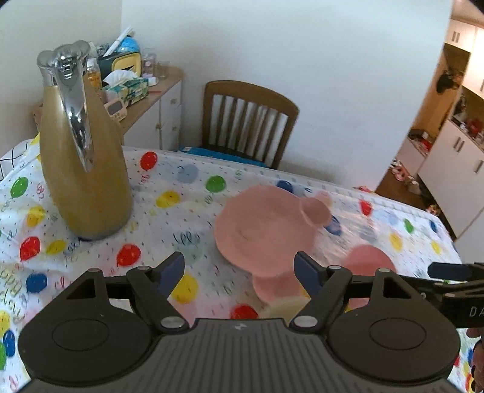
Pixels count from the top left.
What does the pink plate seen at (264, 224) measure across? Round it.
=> 7 inches
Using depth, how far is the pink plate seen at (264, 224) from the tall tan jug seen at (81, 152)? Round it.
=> 12 inches
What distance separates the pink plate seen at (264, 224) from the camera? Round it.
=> 16 inches
